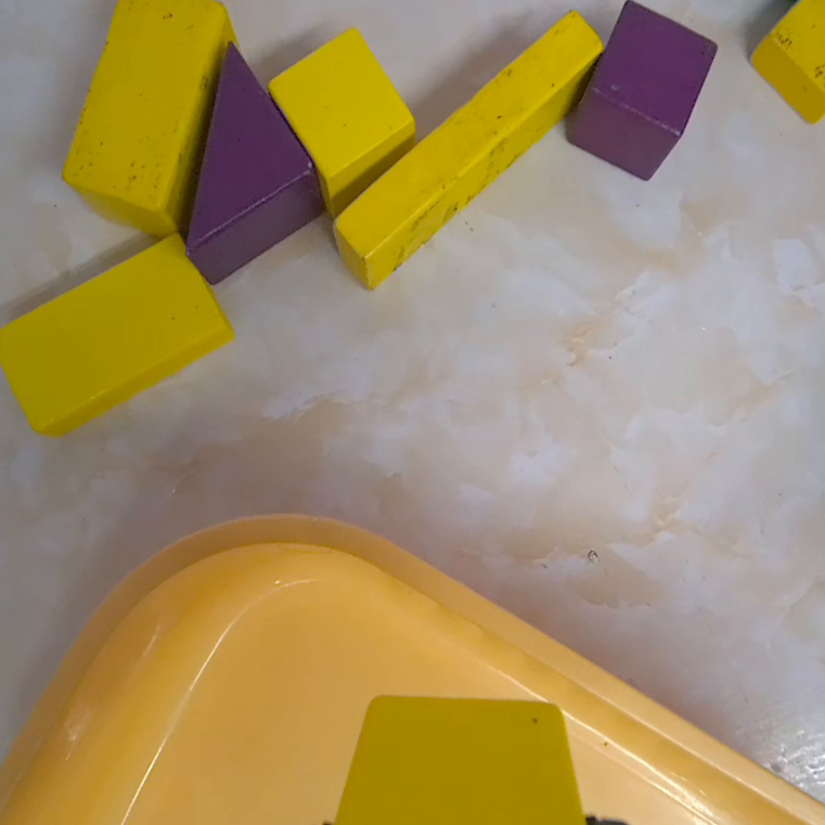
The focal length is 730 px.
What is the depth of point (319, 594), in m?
0.215
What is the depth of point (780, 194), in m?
0.237
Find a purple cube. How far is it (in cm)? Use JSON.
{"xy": [635, 104], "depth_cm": 20.6}
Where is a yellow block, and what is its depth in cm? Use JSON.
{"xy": [505, 118], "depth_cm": 20.2}
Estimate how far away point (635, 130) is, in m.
0.212
